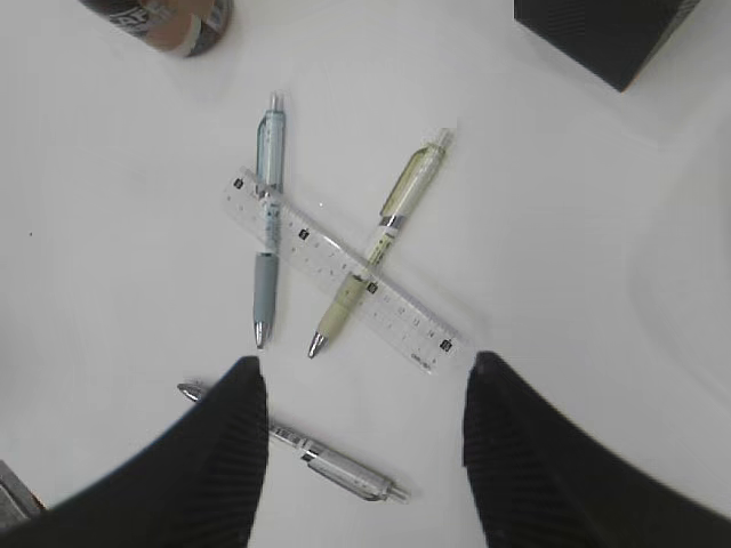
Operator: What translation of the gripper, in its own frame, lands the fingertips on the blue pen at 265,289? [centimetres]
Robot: 5.3 left, 8.3 down, 19.3 forward
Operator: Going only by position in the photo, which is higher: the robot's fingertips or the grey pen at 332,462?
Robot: the robot's fingertips
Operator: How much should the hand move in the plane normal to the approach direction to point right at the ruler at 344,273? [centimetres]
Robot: 0.7 left, 7.1 down
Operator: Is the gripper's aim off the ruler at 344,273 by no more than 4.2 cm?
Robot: no
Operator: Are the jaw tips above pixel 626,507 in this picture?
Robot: yes
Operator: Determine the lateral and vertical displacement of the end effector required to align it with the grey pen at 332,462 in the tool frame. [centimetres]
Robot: 1.4 left, 16.7 down
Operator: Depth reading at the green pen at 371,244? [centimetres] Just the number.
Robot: 31.9
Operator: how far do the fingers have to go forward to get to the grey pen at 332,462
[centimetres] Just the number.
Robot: 14.2
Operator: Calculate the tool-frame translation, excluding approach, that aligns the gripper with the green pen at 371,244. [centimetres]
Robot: 0.9 right, 5.5 down
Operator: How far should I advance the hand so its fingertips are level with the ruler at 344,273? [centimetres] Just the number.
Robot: 18.9
